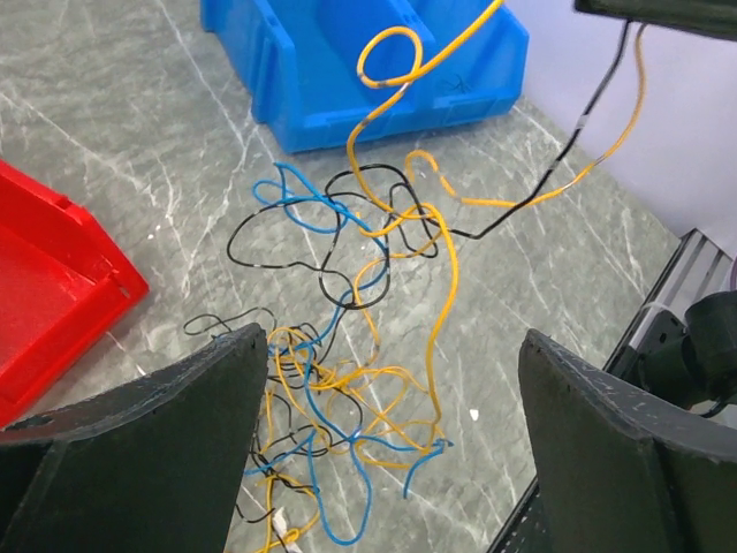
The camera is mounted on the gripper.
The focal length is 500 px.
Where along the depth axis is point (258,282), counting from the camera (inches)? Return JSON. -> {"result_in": 16.7}
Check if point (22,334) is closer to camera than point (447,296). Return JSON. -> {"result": true}
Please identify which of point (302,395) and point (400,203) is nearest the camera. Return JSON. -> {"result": "point (302,395)"}
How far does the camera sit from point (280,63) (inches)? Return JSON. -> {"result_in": 16.7}
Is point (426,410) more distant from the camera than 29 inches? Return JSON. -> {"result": false}
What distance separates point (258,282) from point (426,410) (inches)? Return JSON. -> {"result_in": 6.9}
